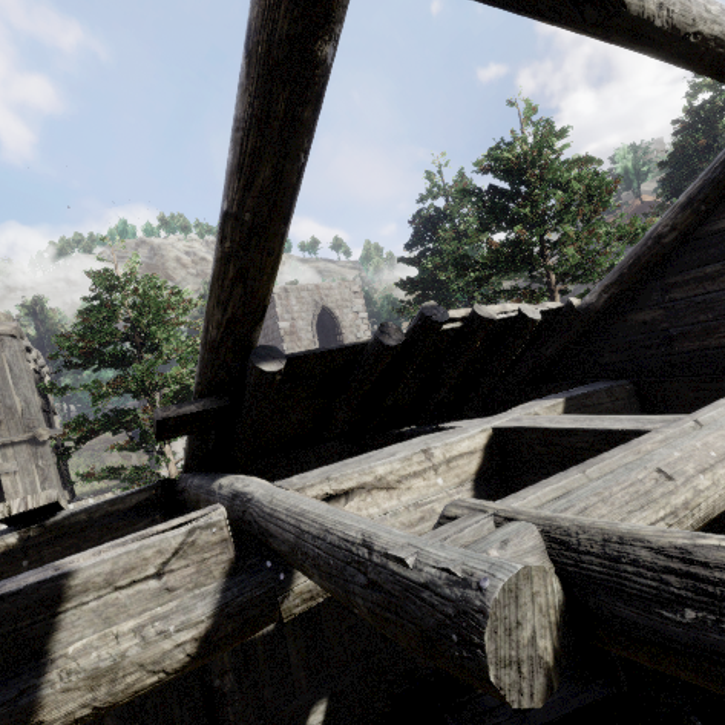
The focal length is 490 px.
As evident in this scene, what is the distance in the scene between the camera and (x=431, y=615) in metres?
1.63

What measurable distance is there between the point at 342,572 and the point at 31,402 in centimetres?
1251

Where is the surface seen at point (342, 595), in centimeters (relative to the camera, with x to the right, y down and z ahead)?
(-9, 107, 227)

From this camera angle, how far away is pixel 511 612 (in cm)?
149

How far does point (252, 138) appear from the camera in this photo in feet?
9.22

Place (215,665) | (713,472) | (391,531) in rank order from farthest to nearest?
(215,665), (713,472), (391,531)

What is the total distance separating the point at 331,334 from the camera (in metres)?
35.1

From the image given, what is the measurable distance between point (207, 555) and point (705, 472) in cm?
285

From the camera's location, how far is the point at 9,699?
2.56 meters

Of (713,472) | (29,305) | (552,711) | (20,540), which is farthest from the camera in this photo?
(29,305)

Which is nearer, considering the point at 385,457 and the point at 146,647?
the point at 146,647

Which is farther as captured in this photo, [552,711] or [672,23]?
[552,711]

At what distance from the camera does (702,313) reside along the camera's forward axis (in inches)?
203

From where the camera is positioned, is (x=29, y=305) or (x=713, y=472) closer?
(x=713, y=472)

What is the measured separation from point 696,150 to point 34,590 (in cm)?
2214

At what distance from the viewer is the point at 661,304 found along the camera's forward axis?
553cm

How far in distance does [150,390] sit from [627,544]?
14811 millimetres

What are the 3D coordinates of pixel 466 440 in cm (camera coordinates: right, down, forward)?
(91, 68, 424)

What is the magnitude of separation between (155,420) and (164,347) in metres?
11.6

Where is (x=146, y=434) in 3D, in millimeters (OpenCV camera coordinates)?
(-6116, 2047, 14224)

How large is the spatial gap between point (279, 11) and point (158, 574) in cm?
314

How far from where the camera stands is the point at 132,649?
283 centimetres

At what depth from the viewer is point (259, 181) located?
2990mm
